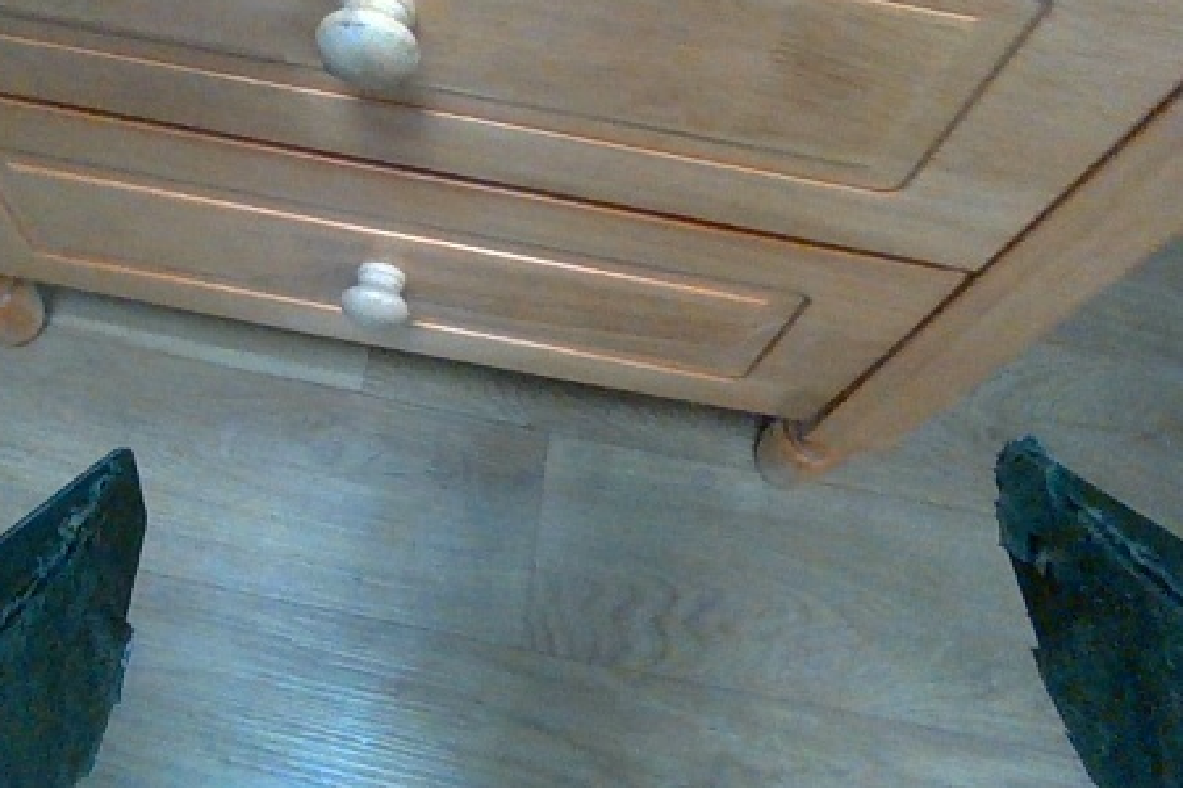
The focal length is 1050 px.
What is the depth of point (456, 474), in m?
0.544
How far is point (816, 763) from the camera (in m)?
0.490
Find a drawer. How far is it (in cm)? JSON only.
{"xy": [190, 219], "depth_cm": 37.9}
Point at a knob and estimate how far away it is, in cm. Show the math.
Position in the image: (366, 40)
Opposite edges: (337, 9), (414, 68)
Apparent size = √((414 - 337)² + (68 - 9)²) = 97 px
True size ≈ 2.3 cm
Distance = focal length × true size / apparent size = 1050 × 2.3 / 97 = 24.9 cm
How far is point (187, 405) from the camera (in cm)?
55.2
